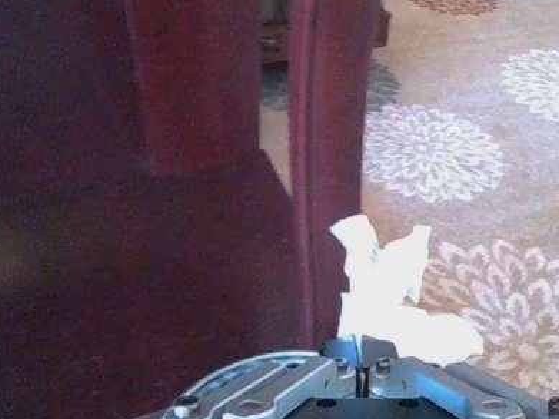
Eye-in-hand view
From where the camera stands, is pixel (253, 323) or the table leg at (342, 87) closer? The table leg at (342, 87)
What depth would a depth sensor at the camera report for pixel (408, 195)? Round it. Around 101 centimeters
Now determine: pixel (137, 403) or pixel (52, 165), which is farther from the camera? Pixel (52, 165)
need distance pixel (421, 200) to the table leg at (342, 87)
Round it. Around 55 centimeters
